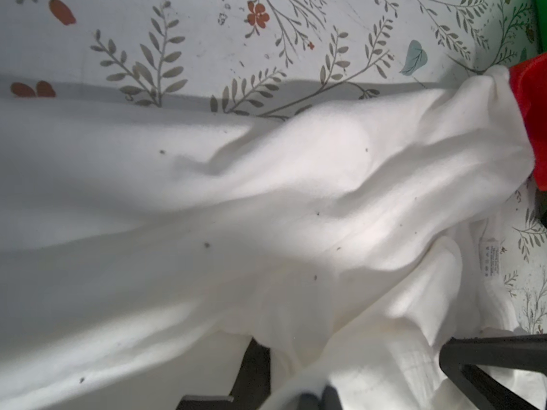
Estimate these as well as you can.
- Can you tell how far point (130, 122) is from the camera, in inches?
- I'd estimate 5 in.
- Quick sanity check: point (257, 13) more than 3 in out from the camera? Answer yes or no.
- Yes.
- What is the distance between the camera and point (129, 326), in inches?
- Roughly 5 in.
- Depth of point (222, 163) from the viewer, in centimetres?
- Roughly 14 cm.
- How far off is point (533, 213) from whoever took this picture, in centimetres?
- Point (533, 213) sits about 28 cm away.
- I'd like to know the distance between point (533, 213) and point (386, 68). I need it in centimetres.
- About 20 cm.
